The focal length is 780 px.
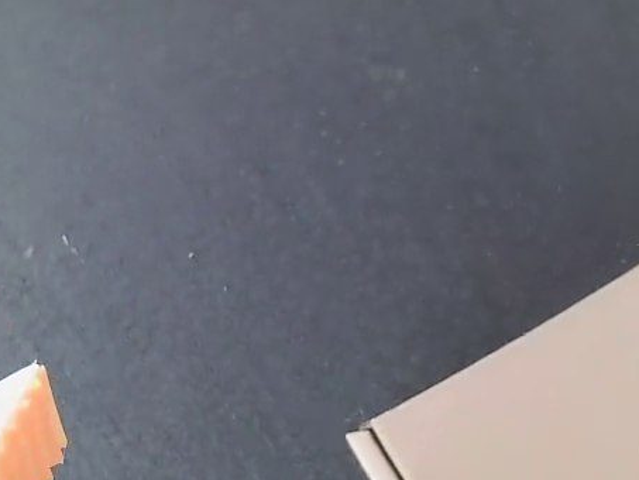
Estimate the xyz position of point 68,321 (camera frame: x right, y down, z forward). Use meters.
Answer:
(-0.109, 0.035, 0.321)

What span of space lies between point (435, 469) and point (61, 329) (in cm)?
19.1

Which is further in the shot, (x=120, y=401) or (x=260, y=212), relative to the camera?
(x=260, y=212)

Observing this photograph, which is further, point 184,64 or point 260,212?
point 184,64

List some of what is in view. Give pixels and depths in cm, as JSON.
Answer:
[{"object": "brown lid", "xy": [562, 458], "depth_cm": 19.0}]

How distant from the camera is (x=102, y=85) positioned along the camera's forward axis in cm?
36.6

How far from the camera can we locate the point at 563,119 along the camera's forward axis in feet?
1.081

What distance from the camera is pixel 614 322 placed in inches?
8.05

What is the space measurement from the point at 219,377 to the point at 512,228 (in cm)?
13.4

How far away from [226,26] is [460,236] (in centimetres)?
15.7

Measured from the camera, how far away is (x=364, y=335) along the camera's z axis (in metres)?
0.304

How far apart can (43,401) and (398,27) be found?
0.281m

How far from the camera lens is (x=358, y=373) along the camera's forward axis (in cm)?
29.9

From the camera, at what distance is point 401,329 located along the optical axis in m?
0.303

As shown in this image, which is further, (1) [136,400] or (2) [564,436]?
(1) [136,400]

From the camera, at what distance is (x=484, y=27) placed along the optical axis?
353 millimetres

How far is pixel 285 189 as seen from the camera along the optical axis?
0.331 m

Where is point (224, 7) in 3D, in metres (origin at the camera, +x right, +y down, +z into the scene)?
(-0.049, -0.117, 0.375)
